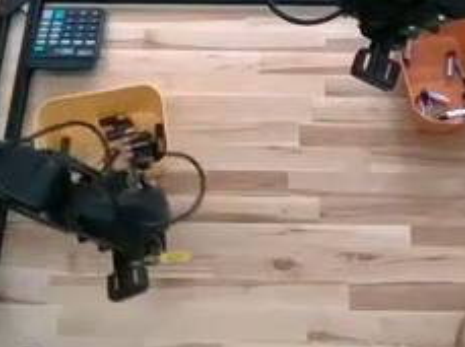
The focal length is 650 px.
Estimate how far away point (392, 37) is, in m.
0.75
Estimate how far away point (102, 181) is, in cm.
91.7
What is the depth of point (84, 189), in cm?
75.6
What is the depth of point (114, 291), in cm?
82.1
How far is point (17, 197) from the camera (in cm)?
71.2
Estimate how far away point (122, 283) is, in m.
0.82
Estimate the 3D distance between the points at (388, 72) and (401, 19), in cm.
6.5
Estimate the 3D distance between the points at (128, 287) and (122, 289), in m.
0.009
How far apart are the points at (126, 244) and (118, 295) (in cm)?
11.7
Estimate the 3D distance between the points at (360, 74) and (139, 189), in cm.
33.0
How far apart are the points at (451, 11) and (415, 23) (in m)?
0.06
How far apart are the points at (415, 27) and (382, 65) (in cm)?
5.9
